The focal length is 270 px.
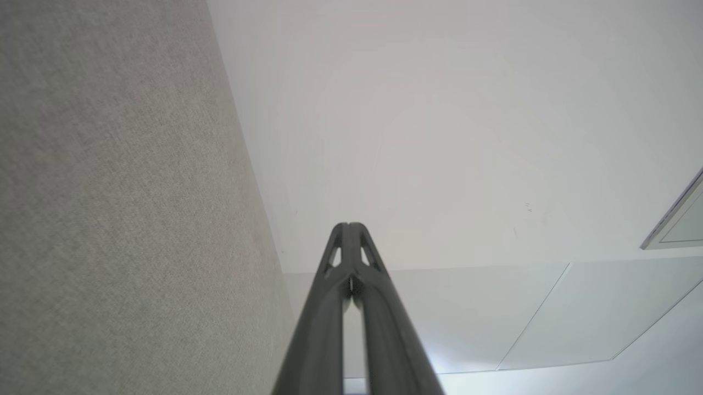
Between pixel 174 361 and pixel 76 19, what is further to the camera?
pixel 174 361

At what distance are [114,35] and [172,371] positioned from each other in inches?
8.85

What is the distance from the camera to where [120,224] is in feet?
0.500

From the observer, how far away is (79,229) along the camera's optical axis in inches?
5.10

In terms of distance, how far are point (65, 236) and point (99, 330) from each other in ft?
0.180

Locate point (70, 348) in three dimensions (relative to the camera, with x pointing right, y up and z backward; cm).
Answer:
(-13.5, -7.8, -12.2)

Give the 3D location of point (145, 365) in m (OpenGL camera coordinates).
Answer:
(-0.130, -0.114, -0.165)

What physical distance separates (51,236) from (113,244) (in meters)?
0.033

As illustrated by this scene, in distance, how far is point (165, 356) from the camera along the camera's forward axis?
0.182 meters

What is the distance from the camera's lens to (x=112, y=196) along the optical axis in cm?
14.8

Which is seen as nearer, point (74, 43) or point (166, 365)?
point (74, 43)

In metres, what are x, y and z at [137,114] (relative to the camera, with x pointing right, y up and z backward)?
(-0.133, 0.047, -0.167)

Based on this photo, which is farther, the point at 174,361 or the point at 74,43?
the point at 174,361

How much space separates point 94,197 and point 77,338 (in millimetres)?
71

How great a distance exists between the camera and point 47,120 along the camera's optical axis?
116 mm

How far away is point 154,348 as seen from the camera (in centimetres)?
17.3

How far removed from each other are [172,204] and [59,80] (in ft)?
0.319

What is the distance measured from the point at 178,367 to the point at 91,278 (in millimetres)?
106

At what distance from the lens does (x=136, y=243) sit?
16.3 cm

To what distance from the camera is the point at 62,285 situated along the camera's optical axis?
12.0 centimetres

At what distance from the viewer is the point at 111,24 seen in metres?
0.148
